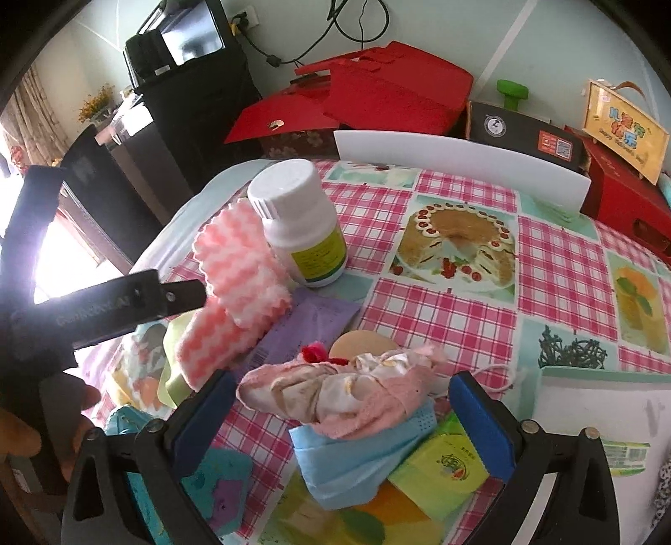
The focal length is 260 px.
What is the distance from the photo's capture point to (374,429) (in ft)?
0.305

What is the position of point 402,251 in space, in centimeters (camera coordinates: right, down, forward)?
(5.8, -4.1, 23.2)

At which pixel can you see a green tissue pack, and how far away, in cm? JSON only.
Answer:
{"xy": [444, 465], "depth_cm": 10.9}

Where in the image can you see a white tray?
[595,402]

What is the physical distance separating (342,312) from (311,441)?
4.12 inches

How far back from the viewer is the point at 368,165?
0.322 m

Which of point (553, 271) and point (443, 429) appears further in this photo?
point (553, 271)

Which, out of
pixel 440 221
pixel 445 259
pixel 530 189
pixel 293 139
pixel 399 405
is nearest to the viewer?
pixel 399 405

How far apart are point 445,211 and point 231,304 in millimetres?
225

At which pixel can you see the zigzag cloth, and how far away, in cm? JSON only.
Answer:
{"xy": [235, 273], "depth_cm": 18.4}

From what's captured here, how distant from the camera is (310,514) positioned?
126 millimetres

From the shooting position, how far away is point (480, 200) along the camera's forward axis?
0.247 m

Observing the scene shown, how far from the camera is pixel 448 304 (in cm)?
19.3

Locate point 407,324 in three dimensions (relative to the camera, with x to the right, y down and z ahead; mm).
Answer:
(52, 22, 194)

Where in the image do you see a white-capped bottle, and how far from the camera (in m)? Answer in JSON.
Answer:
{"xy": [300, 221], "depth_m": 0.167}

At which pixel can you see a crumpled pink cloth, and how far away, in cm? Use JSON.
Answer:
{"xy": [347, 398], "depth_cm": 9.9}

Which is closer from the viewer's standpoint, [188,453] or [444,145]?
[188,453]

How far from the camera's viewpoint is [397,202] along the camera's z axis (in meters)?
0.267

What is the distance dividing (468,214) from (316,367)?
0.741ft

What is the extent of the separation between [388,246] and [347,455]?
0.606 feet

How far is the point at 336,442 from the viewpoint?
0.113 meters

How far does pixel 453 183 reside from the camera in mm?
268

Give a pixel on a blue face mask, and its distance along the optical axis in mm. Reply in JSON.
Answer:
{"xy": [357, 457], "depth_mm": 113}
